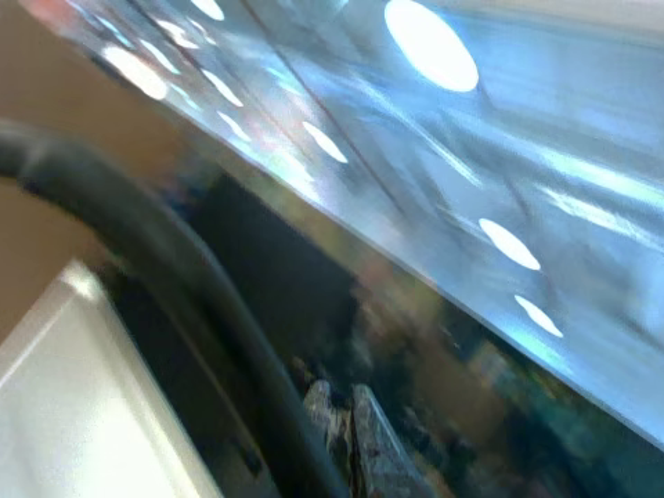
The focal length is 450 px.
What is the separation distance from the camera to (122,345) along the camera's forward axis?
0.883 meters

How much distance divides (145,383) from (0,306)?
391 millimetres

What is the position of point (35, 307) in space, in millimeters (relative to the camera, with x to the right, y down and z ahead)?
(-644, 128, 988)

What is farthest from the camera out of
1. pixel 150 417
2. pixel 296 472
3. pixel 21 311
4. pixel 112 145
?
pixel 21 311

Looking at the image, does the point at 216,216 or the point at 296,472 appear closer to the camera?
the point at 296,472

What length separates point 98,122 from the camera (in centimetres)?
85.9

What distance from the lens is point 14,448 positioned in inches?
34.23

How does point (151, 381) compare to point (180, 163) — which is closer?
point (151, 381)

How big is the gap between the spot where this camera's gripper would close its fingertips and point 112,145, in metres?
0.932

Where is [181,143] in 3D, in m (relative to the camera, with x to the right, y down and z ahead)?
(-0.329, -0.233, 0.996)

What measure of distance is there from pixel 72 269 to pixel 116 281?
0.106 m

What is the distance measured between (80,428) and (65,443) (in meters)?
0.040

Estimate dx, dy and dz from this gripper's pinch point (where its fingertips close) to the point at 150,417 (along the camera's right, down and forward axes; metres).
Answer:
(-0.304, 0.244, 0.656)

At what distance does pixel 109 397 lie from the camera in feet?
2.640

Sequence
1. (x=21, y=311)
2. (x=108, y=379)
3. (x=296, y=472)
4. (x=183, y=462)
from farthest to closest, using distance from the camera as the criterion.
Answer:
(x=21, y=311) → (x=108, y=379) → (x=183, y=462) → (x=296, y=472)

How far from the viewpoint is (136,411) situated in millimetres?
762

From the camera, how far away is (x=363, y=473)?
0.200 feet

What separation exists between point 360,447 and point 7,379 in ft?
3.872

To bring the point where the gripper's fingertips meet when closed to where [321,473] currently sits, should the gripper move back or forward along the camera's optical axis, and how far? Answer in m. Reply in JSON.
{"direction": "back", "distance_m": 0.036}

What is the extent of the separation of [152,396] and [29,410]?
310mm

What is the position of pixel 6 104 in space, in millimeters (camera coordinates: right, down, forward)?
(-541, -241, 755)

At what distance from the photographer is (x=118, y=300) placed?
3.367ft

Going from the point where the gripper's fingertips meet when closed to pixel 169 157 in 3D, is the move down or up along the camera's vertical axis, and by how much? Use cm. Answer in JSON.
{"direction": "up", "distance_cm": 23.4}

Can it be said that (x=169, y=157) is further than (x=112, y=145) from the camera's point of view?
Yes

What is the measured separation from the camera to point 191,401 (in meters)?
0.821

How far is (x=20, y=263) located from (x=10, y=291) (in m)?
0.068

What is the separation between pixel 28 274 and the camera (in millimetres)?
942
